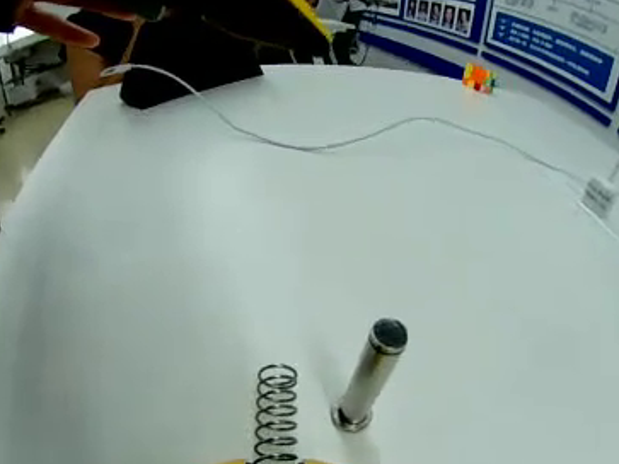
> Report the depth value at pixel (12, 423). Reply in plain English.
About 10.2 cm.
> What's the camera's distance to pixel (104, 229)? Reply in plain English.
I'd say 21.4 cm.
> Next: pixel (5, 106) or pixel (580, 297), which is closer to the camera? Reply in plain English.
Should be pixel (580, 297).
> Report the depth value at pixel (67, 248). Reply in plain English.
Somewhere near 19.7 cm.
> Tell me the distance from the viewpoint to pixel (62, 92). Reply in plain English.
It's about 343.9 cm away.
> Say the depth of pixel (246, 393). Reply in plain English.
Roughly 13.5 cm.
